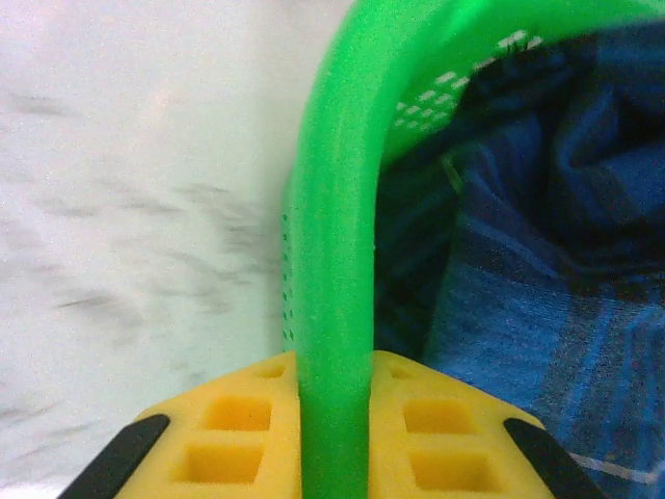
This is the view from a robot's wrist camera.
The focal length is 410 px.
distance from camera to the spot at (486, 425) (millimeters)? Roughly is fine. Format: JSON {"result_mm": 62}
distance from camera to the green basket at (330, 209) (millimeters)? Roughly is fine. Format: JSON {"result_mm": 70}
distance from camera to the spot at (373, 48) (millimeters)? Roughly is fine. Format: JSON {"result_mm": 71}
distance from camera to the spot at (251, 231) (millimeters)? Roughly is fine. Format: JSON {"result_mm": 162}
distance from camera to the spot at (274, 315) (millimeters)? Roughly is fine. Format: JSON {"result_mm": 171}
